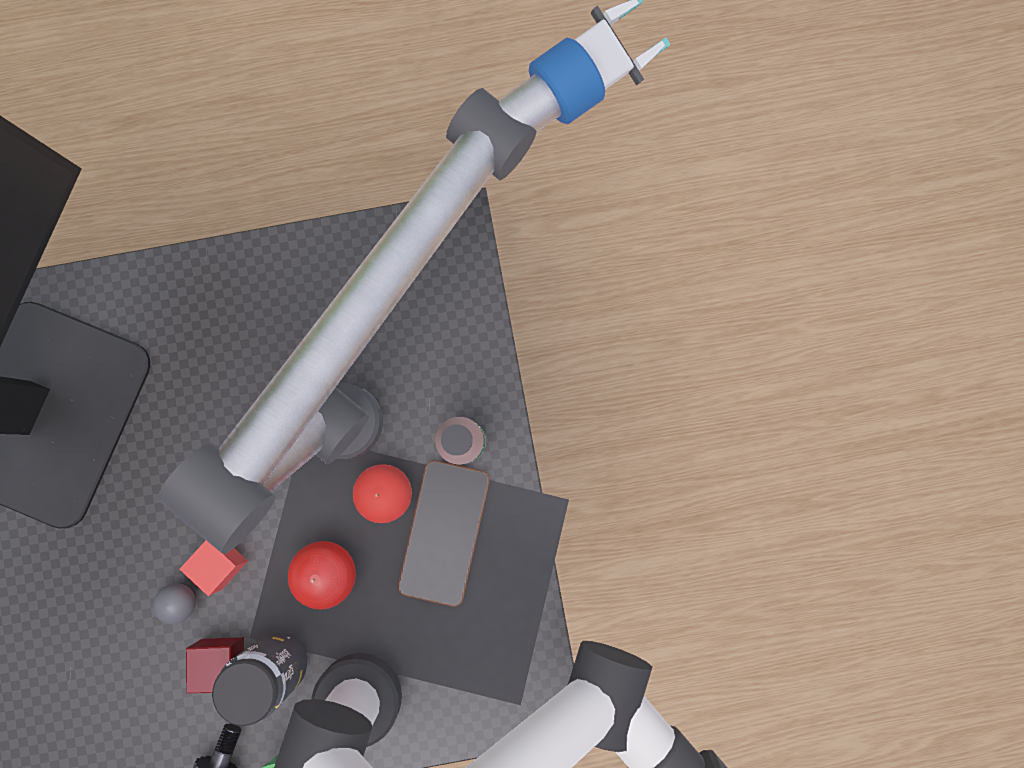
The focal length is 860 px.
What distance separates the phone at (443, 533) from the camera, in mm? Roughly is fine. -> 936 millimeters.
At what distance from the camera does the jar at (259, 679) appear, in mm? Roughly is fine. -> 814 millimeters.
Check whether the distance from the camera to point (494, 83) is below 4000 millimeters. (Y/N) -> Y.
